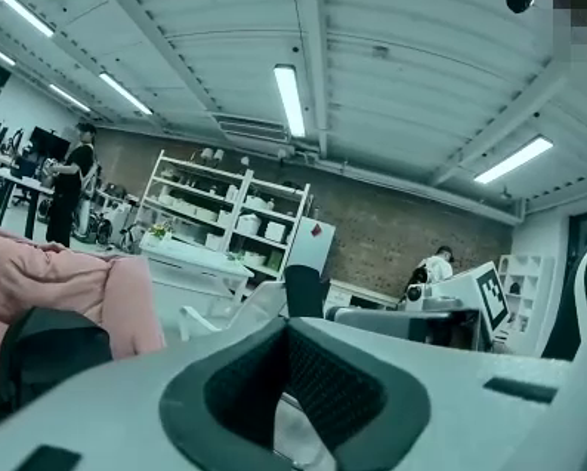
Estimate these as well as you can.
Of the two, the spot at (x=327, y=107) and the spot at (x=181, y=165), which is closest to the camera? spot at (x=327, y=107)
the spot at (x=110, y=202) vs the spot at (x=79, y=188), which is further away spot at (x=110, y=202)
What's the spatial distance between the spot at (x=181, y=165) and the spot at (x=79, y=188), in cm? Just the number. 201
